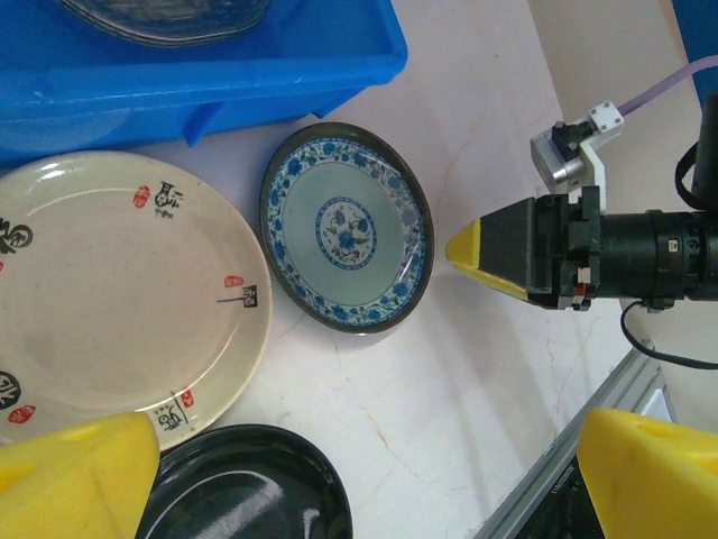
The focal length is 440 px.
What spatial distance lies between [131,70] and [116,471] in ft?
0.443

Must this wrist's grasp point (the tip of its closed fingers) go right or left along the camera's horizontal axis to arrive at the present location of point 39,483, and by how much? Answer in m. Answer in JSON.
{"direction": "left", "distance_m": 0.049}

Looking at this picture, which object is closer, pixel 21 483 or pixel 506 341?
pixel 21 483

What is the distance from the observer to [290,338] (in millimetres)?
284

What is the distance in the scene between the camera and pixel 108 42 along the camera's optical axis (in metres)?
0.238

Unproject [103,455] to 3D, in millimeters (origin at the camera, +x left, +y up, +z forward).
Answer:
(45, -33, 77)

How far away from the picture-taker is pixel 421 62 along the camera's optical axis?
40.7cm

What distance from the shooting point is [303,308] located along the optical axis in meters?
0.273

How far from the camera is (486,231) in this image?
0.295 metres

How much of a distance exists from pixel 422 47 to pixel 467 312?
0.819ft

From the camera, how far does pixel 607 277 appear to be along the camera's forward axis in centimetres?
27.5

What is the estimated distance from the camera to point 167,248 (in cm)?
24.3

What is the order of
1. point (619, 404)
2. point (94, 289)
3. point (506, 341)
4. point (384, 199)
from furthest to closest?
point (619, 404) → point (506, 341) → point (384, 199) → point (94, 289)

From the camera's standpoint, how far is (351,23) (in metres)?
0.256

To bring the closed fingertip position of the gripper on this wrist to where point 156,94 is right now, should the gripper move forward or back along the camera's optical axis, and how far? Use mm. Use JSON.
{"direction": "forward", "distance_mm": 68}

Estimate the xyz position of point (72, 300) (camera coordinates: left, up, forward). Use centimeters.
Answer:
(14.0, -1.5, 21.3)

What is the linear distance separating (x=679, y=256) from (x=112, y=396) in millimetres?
321

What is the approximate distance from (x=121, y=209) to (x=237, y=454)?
0.144 m

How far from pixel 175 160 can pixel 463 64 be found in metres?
0.322

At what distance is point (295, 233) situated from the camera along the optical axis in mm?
294

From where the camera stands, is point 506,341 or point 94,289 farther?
point 506,341

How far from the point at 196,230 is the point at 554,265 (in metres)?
0.219

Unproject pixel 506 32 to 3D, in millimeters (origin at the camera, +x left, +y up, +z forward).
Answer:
(-172, 277, 512)

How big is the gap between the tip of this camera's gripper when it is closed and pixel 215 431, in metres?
0.163

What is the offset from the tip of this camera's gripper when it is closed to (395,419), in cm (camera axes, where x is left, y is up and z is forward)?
(-2.5, -7.6, 23.2)

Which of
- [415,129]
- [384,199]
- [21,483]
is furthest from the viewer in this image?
[415,129]

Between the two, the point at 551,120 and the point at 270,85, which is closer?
the point at 270,85
